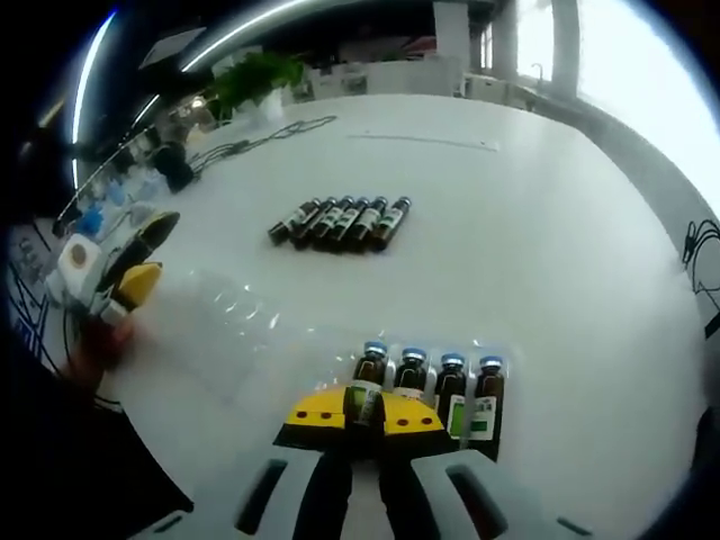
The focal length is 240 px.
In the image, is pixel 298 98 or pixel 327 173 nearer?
pixel 327 173

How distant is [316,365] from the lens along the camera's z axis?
0.150 meters

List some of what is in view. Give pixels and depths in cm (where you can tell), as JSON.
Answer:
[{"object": "potted plant", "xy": [258, 82]}, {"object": "white table", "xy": [540, 225], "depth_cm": 21.2}, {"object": "clear plastic box", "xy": [242, 309]}, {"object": "black cable", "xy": [264, 135]}, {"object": "brown medicine bottle", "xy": [365, 380], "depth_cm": 11.6}]

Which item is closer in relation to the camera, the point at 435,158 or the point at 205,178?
the point at 435,158

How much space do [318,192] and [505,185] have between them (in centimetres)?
24.9

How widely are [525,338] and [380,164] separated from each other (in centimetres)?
29.1

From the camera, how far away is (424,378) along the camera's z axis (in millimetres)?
125

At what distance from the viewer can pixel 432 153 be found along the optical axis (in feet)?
1.105

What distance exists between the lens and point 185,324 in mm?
180

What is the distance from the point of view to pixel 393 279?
18.9cm

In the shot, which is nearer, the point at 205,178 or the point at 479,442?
the point at 479,442

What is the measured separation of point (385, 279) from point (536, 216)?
0.196 m

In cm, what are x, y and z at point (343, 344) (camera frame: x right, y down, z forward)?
(-2.0, 4.7, 15.8)

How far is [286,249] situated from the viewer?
8.90 inches

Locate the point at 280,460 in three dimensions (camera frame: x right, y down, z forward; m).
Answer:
(-0.026, 0.052, 0.048)

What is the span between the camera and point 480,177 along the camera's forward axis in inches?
11.05

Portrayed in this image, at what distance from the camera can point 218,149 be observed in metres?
0.601

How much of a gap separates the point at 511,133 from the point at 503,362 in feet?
1.786
